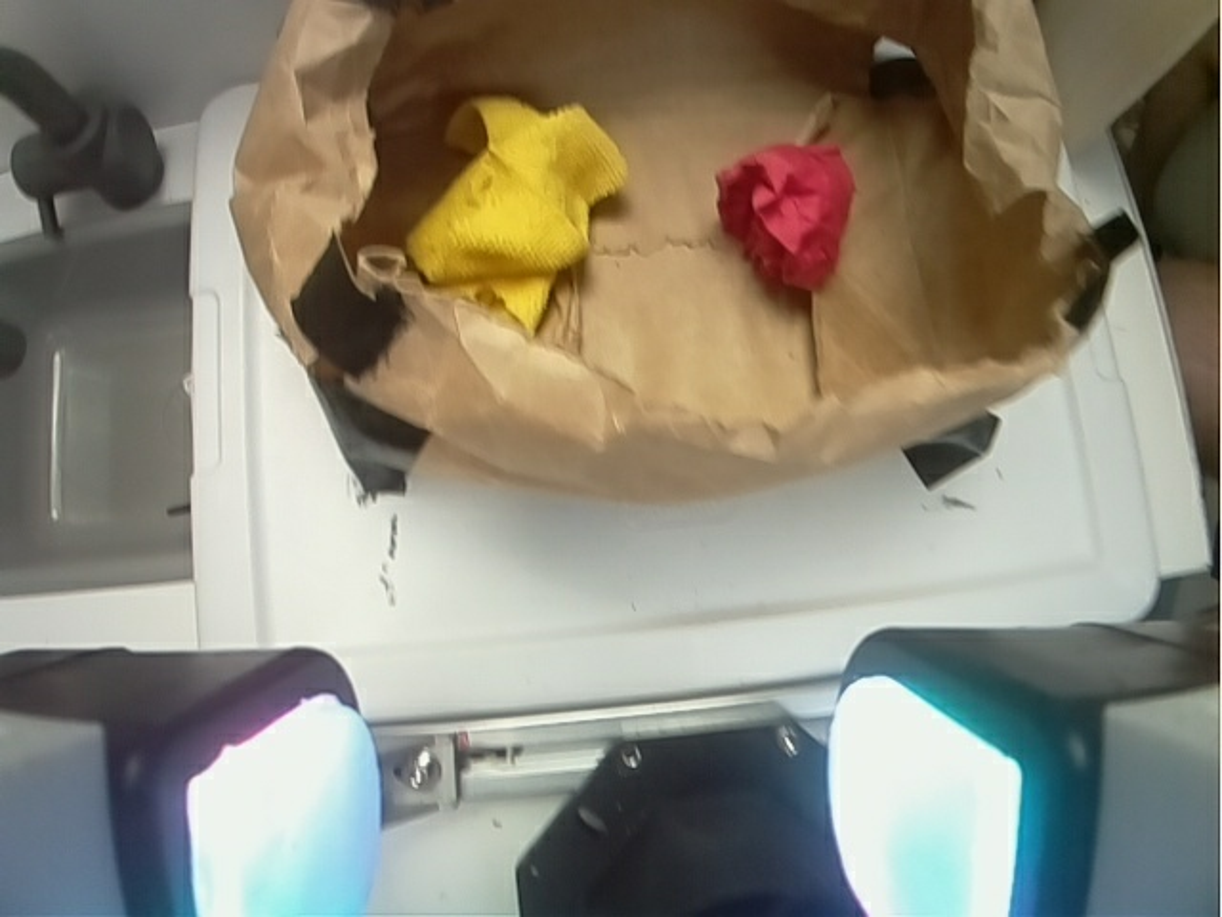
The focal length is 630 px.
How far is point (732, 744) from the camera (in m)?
0.235
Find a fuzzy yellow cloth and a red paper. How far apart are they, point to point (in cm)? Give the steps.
Fuzzy yellow cloth: pixel (514, 191), depth ≈ 24.1 cm
Red paper: pixel (785, 211), depth ≈ 23.5 cm
Gap in the image plane ≈ 10.3 cm
Depth gap = 24.1 - 23.5 = 0.6 cm
Straight-line distance = sqrt(gap in the image plane^2 + depth gap^2) = sqrt(10.3^2 + 0.6^2) = 10.3 cm
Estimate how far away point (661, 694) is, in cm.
25.5
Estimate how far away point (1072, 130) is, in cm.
27.4
